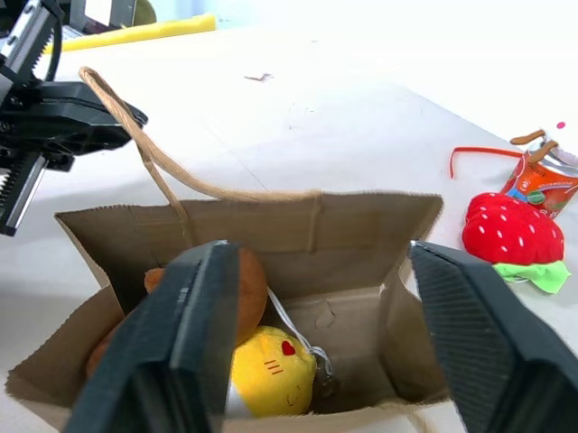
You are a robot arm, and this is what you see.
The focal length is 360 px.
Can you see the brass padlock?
nope
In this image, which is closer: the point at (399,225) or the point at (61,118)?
the point at (61,118)
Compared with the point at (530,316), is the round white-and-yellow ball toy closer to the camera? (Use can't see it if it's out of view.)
nope
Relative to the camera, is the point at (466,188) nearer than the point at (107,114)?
nope
